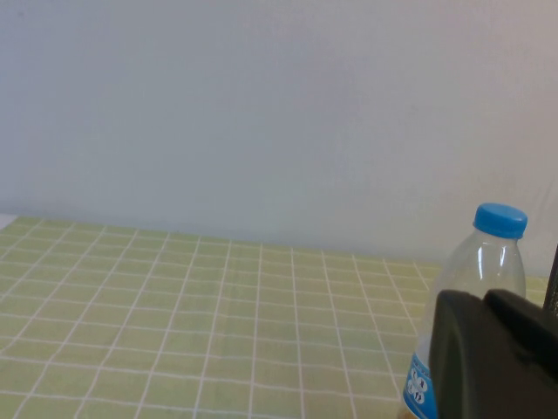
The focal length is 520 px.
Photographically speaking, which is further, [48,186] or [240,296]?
[48,186]

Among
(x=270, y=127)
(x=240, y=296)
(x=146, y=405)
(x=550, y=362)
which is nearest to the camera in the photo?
(x=550, y=362)

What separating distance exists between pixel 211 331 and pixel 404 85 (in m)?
0.42

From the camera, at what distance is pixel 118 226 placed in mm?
818

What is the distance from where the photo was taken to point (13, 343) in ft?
1.74

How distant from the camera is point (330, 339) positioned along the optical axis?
59.3 centimetres

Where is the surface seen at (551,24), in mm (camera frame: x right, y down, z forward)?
(358, -251, 688)

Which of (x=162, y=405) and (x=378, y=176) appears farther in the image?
(x=378, y=176)

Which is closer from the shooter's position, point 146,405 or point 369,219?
point 146,405

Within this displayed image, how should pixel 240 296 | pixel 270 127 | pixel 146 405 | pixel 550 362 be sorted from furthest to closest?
pixel 270 127 > pixel 240 296 > pixel 146 405 > pixel 550 362

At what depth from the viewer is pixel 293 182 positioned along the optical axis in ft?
2.56

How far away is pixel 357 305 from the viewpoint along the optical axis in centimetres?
66.9

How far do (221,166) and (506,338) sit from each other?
70.1 cm

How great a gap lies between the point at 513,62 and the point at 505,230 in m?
0.46

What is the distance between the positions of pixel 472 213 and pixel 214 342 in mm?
449

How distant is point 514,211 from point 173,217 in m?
0.55

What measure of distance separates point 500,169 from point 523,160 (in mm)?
33

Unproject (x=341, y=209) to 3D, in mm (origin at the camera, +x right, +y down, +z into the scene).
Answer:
(99, -12, 795)

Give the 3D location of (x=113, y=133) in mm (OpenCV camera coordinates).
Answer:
(-231, -119, 757)

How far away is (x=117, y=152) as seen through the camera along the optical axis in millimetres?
768

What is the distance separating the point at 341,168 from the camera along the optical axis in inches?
30.30

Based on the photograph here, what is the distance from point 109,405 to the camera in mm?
462

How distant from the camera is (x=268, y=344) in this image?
0.57 m
